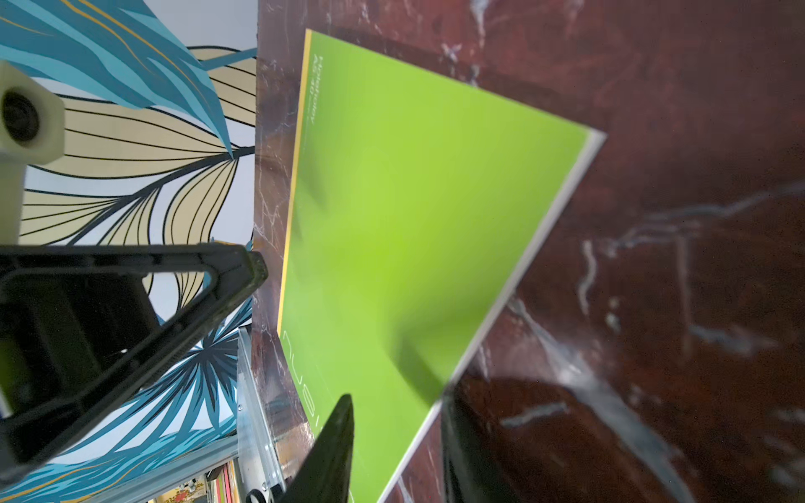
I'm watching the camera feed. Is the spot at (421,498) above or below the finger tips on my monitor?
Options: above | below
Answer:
below
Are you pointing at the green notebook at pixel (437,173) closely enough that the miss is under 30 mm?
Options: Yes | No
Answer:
No
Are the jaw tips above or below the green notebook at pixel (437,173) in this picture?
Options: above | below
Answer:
below
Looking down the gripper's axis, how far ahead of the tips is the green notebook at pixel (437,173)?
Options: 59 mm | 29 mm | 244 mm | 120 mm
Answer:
29 mm
